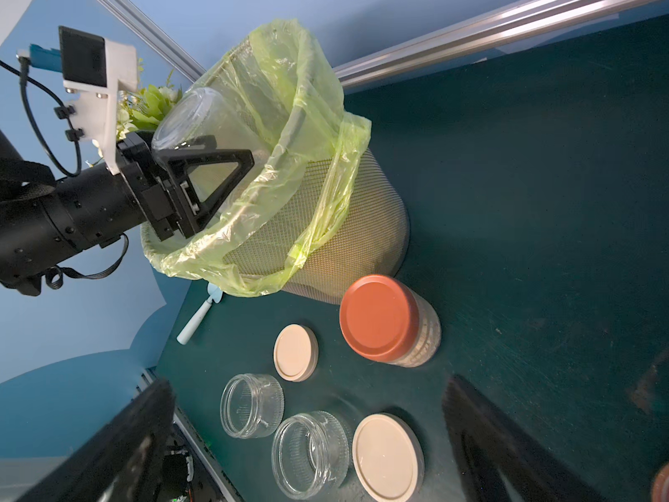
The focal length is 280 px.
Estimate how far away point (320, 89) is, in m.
0.219
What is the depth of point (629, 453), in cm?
23.1
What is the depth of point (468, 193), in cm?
38.6
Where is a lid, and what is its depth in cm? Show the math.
Pixel: (379, 306)
Edges: (339, 318), (417, 318)
Span in the image = 417 - 339 = 78 px
Real span ≈ 8.1 cm
Distance from the camera = focal length × real span / span in the image = 280 × 8.1 / 78 = 29.1 cm
